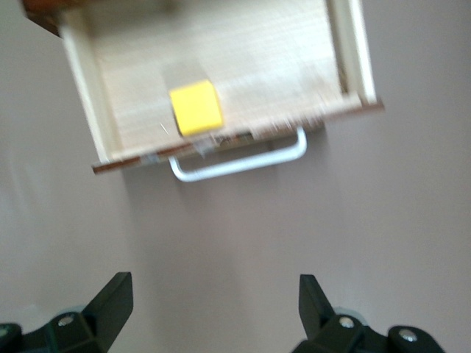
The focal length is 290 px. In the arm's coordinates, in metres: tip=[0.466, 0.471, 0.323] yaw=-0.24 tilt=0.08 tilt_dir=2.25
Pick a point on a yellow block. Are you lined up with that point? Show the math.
Yellow block: at (195, 102)
Spot straight below the gripper: (241, 199)
Offset right in the image ≈ -0.043 m
Offset up in the image ≈ 0.134 m
Image right, in the arm's axes = (cos(yaw), sin(yaw)) = (cos(-0.24), sin(-0.24)) = (0.971, -0.238)
Image up, in the arm's axes = (-sin(yaw), cos(yaw)) = (0.238, 0.971)
Move = offset right × image right + offset up × image up = -0.043 × (0.971, -0.238) + 0.134 × (0.238, 0.971) = (-0.010, 0.140) m
New position = tip + move = (0.466, 0.471) + (-0.010, 0.140) = (0.456, 0.611) m
Distance to move = √((-0.010)² + 0.140²) = 0.140 m
Lined up (within 0.02 m)? 0.140 ≥ 0.02, so no
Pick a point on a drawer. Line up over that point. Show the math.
Drawer: at (287, 64)
Spot straight below the gripper: (241, 199)
Offset right in the image ≈ 0.064 m
Offset up in the image ≈ 0.188 m
Image right, in the arm's axes = (cos(yaw), sin(yaw)) = (cos(-0.24), sin(-0.24)) = (0.971, -0.238)
Image up, in the arm's axes = (-sin(yaw), cos(yaw)) = (0.238, 0.971)
Move = offset right × image right + offset up × image up = 0.064 × (0.971, -0.238) + 0.188 × (0.238, 0.971) = (0.107, 0.167) m
New position = tip + move = (0.466, 0.471) + (0.107, 0.167) = (0.573, 0.638) m
Distance to move = √(0.107² + 0.167²) = 0.198 m
Lined up before moving (within 0.02 m)? 0.198 ≥ 0.02, so no
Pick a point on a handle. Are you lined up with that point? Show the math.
Handle: at (293, 152)
Spot straight below the gripper: (241, 199)
Offset right in the image ≈ 0.068 m
Offset up in the image ≈ 0.076 m
Image right, in the arm's axes = (cos(yaw), sin(yaw)) = (cos(-0.24), sin(-0.24)) = (0.971, -0.238)
Image up, in the arm's axes = (-sin(yaw), cos(yaw)) = (0.238, 0.971)
Move = offset right × image right + offset up × image up = 0.068 × (0.971, -0.238) + 0.076 × (0.238, 0.971) = (0.084, 0.058) m
New position = tip + move = (0.466, 0.471) + (0.084, 0.058) = (0.550, 0.529) m
Distance to move = √(0.084² + 0.058²) = 0.102 m
Lined up (within 0.02 m)? 0.102 ≥ 0.02, so no
